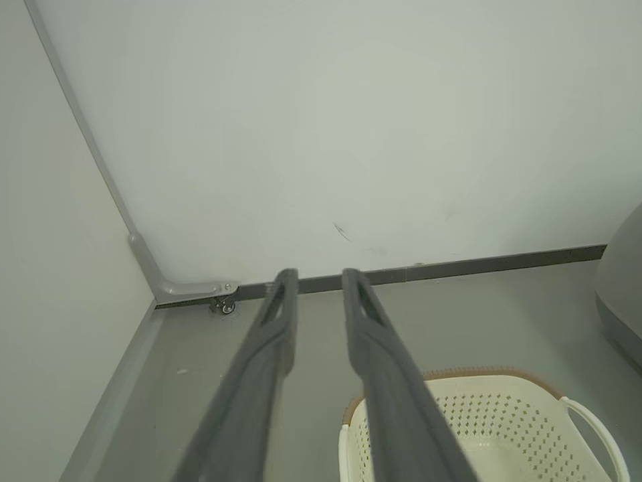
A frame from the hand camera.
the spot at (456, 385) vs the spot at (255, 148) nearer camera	the spot at (456, 385)
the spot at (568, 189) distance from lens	76cm
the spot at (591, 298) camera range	75cm
